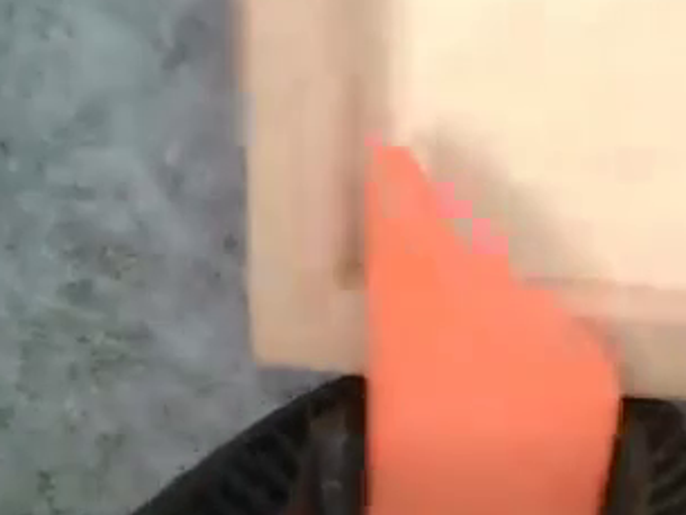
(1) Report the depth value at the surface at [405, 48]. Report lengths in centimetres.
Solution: approximately 11cm
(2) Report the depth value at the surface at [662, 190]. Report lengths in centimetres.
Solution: approximately 11cm
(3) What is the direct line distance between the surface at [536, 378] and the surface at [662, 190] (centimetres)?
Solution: approximately 3cm
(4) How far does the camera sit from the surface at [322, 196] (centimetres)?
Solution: approximately 11cm
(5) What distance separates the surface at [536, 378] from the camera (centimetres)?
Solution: approximately 11cm
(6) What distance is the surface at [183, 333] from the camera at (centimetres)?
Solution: approximately 13cm
